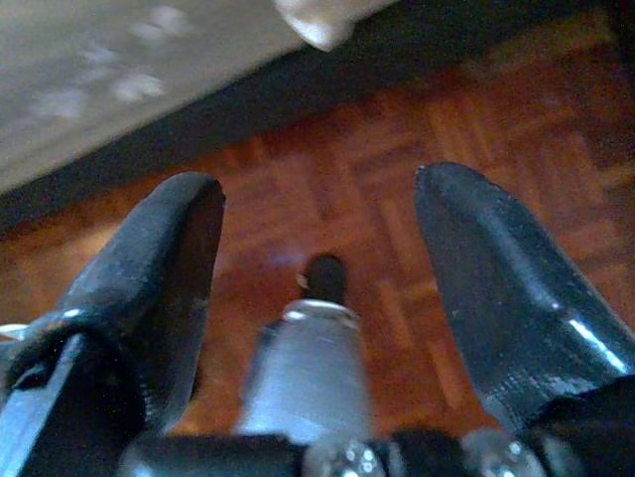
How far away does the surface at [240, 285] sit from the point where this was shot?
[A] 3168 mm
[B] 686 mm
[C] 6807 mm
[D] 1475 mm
B
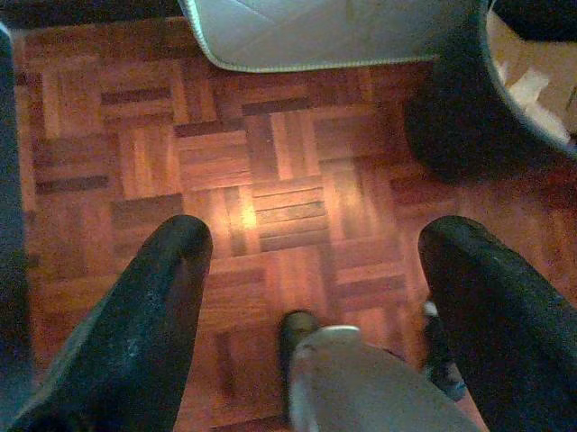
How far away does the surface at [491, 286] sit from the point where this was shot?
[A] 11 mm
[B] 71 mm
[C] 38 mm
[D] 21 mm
B
